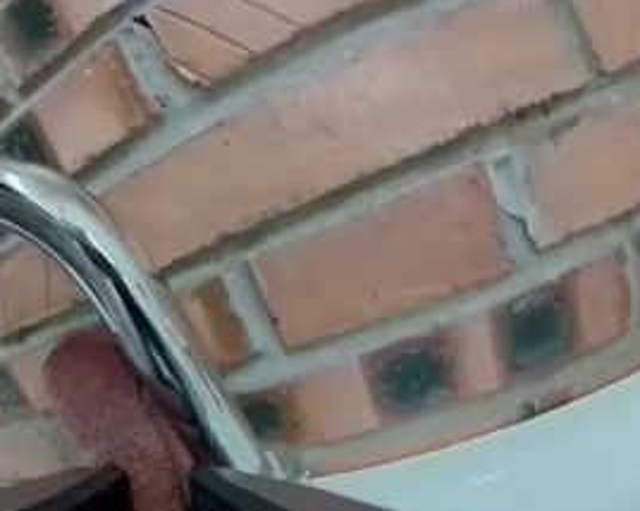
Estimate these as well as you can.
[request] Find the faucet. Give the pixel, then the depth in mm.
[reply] (8, 201), 74 millimeters
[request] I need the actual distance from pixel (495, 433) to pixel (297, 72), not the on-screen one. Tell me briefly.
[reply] The real-world distance between pixel (495, 433) and pixel (297, 72) is approximately 204 millimeters.
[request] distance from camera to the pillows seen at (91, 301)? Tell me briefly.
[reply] I can't spot any pillows.
